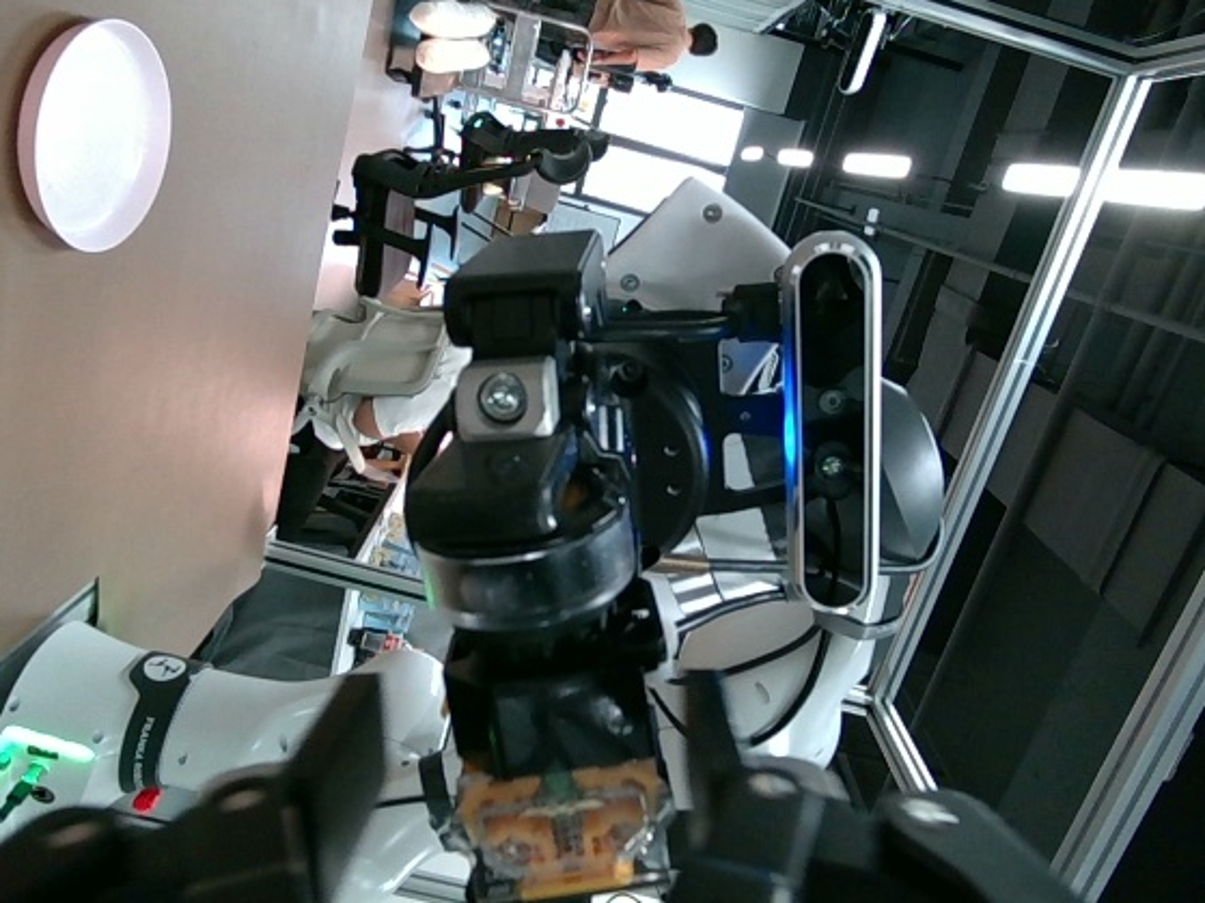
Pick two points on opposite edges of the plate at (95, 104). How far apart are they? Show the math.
True size ≈ 18.3 cm
Edges: (93, 22), (93, 251)
Size in the image = 251 - 22 = 229 px
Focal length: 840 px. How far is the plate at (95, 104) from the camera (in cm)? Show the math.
Distance from the camera = focal length * true size / size in the image = 840 * 18.3 / 229 = 67.1 cm
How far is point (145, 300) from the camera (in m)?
0.852
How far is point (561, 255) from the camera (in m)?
0.274
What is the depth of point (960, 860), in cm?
9.6
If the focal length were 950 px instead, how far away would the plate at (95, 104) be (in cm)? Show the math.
Distance from the camera = focal length * true size / size in the image = 950 * 18.3 / 229 = 75.9 cm
